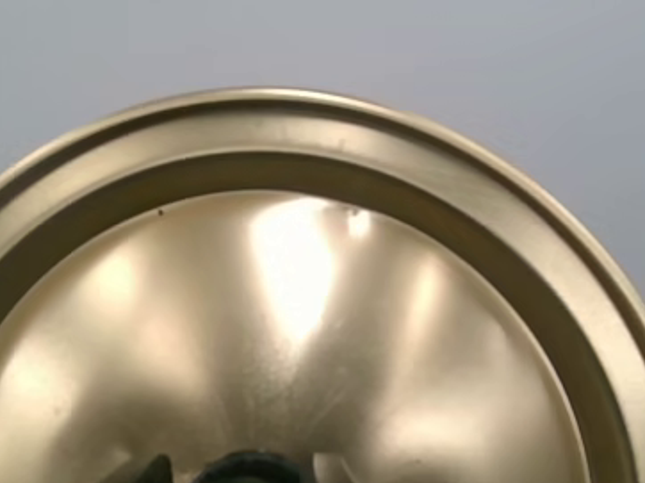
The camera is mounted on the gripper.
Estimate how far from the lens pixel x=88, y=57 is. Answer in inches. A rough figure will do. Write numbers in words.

Fifteen inches

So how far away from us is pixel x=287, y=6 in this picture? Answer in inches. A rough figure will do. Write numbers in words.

Fifteen inches

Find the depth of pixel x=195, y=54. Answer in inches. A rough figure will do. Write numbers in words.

Fifteen inches

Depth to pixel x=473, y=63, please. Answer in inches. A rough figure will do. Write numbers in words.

Fifteen inches

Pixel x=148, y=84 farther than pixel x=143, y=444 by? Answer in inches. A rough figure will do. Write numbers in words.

Nine inches

